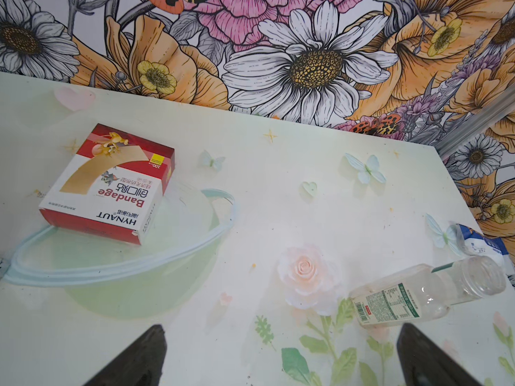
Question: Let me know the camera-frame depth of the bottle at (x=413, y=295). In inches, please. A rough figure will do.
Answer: 12in

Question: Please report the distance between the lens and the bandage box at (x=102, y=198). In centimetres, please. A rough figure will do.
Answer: 29cm

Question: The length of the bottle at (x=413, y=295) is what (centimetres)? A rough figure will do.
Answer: 19cm

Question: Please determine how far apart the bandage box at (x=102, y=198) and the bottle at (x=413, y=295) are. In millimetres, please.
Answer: 395mm

